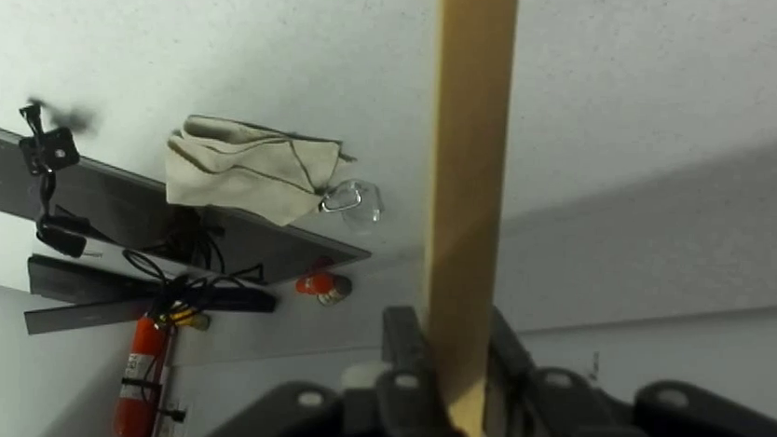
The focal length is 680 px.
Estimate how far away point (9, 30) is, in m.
0.480
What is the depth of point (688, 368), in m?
0.510
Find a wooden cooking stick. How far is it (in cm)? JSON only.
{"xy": [472, 74], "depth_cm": 12.6}
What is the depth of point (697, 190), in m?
0.522
